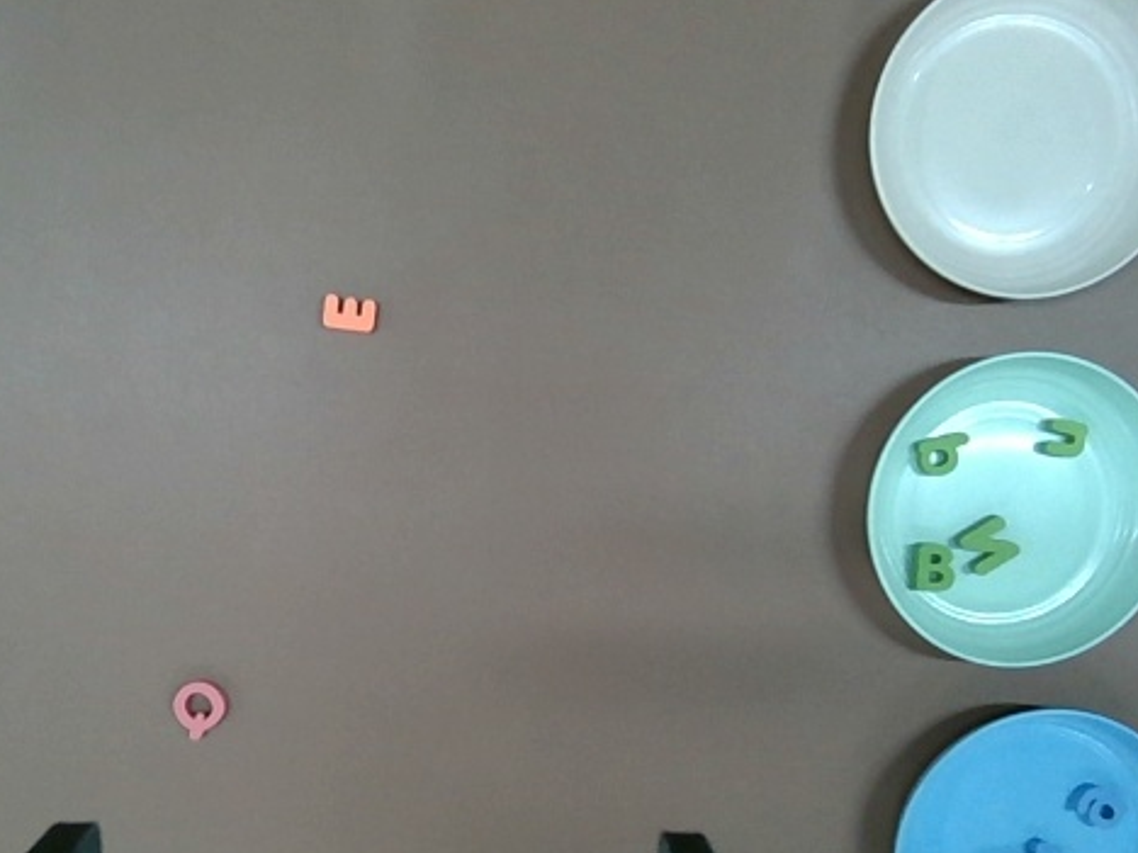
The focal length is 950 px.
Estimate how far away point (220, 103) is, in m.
0.576
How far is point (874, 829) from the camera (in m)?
0.630
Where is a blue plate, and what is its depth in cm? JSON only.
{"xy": [1046, 837], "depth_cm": 62.6}
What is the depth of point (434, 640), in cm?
61.3
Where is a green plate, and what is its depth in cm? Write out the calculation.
Location: (1024, 487)
Edges: (1023, 353), (1023, 664)
Apparent span = 664 - 353 = 311 px
Real span: about 19.7 cm
Distance from the camera = focal length * real span / apparent span = 950 * 19.7 / 311 = 60.2 cm
